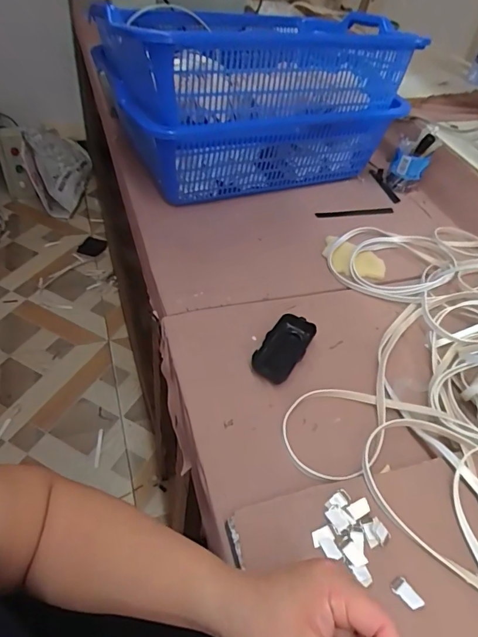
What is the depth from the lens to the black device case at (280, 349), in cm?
59.0
